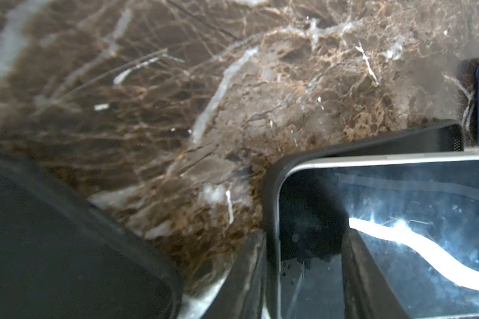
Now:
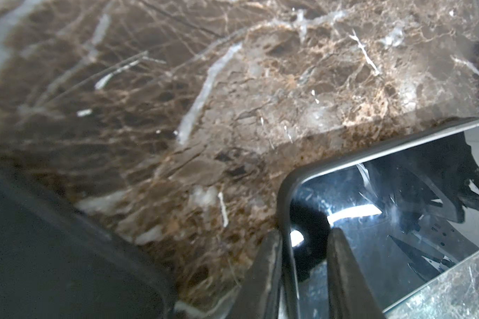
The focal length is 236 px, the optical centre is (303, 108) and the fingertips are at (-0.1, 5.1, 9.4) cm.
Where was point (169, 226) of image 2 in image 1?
[177, 222]
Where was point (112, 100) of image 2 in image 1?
[130, 96]
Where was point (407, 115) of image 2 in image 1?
[400, 125]
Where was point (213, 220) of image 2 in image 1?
[219, 217]
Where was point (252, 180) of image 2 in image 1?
[258, 180]
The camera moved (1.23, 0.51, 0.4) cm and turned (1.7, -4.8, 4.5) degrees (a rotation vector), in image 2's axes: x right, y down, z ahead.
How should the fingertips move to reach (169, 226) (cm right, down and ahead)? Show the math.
Match in image 1: (177, 222)
Lens distortion: small
Without the rotation = (177, 222) rotated by (-1.7, 4.8, -4.5) degrees = (209, 235)
Shift in x = 209 - 169 = 40 px
Pixels from centre = 209 - 303 = -94 px
Depth = (focal length * move right - pixels from centre * move ahead) / shift = (236 * 1.23 - (-94) * 0.4) / 40 = (290.28 - (-37.6)) / 40 = 327.88 / 40 = 8.2 cm
Right of the camera ≈ -4.7 cm
Down from the camera ≈ 3.8 cm
Offset = (right, down, depth) - fingertips = (-4.7, 3.8, 8.2) - (-0.1, 5.1, 9.4) = (-4.6, -1.3, -1.2) cm
Between the fingers? maybe
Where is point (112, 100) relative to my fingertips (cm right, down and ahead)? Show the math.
Match in image 1: (130, 96)
Lens distortion: small
Without the rotation = (130, 96) rotated by (-1.7, 4.8, -4.5) degrees = (159, 116)
Shift in x = 159 - 112 = 47 px
Pixels from centre = 159 - 303 = -144 px
Depth = (focal length * move right - pixels from centre * move ahead) / shift = (236 * 1.23 - (-144) * 0.4) / 47 = (290.28 - (-57.6)) / 47 = 347.88 / 47 = 7.4 cm
Right of the camera = (x - centre x) * depth / focal length = (112 - 303) * 7.4 / 236 = -6.0 cm
Down from the camera = (y - centre y) * depth / focal length = (100 - 108) * 7.4 / 236 = -0.3 cm
Offset = (right, down, depth) - fingertips = (-6.0, -0.3, 7.4) - (-0.1, 5.1, 9.4) = (-5.9, -5.4, -2.0) cm
Between the fingers? no
